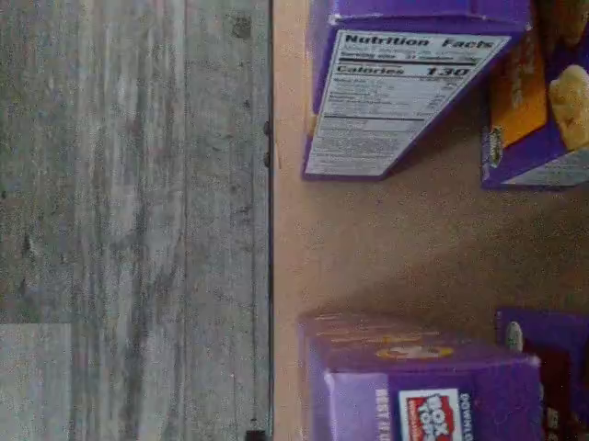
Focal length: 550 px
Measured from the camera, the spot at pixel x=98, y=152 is 39 cm away.
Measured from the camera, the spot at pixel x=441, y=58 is 14 cm away.
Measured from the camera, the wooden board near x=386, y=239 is 32 cm away.
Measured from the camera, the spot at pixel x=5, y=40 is 39 cm away.
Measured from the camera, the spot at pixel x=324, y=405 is 13 cm away.
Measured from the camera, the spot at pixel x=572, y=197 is 33 cm away.
